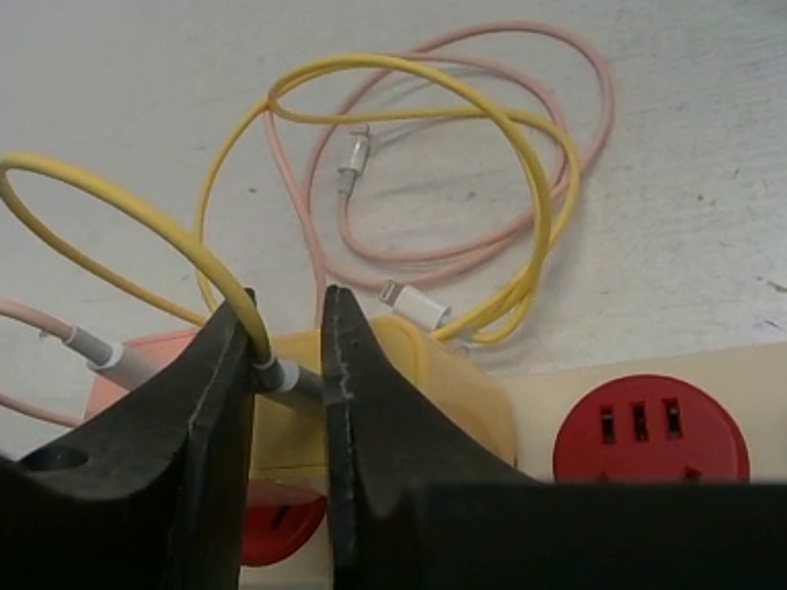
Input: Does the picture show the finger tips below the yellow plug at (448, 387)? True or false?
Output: False
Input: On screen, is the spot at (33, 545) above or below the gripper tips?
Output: Below
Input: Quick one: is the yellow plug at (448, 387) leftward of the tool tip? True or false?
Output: False
